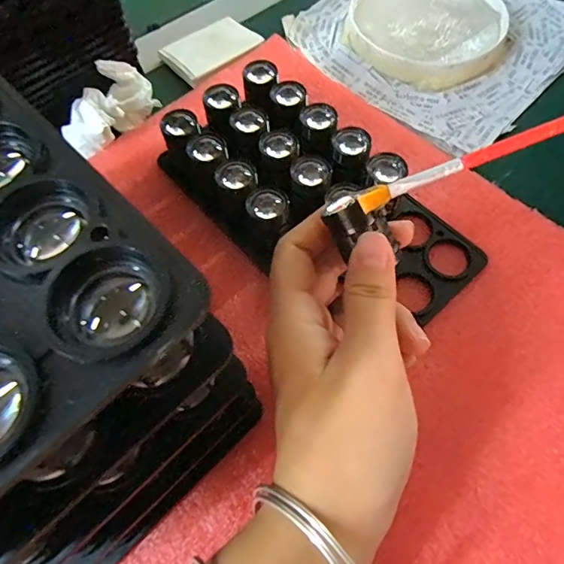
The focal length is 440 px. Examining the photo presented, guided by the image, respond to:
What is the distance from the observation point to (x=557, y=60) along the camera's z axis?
0.33 meters

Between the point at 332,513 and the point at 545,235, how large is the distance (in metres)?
0.21

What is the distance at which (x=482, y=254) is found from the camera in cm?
25.2

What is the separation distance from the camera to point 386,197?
172mm

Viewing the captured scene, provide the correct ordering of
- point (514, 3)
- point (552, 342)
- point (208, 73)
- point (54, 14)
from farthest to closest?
point (514, 3), point (208, 73), point (54, 14), point (552, 342)

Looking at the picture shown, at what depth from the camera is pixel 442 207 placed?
26.8 cm

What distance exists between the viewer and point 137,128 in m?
0.32

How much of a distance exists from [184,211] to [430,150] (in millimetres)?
167

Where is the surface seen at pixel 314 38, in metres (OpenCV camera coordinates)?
(0.027, -0.198, 0.355)

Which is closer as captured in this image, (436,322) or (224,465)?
(224,465)

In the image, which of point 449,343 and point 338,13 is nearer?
point 449,343

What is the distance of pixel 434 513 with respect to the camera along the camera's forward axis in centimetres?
19.5

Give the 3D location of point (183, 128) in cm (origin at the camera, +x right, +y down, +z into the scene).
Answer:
(-5.8, -9.0, 25.7)

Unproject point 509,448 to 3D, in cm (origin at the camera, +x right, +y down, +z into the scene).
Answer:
(10.8, 7.9, 20.6)

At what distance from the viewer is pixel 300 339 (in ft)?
0.54

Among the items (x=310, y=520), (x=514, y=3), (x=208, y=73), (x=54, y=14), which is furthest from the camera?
(x=514, y=3)

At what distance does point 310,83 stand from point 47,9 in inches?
6.82

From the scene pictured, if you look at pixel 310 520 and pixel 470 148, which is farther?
pixel 470 148

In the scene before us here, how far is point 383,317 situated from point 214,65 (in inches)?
10.43

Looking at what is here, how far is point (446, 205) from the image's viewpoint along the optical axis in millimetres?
268

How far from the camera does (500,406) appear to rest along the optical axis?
21.5 centimetres

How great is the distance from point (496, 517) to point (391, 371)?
0.334ft

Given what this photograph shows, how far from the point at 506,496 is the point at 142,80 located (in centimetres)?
33.5
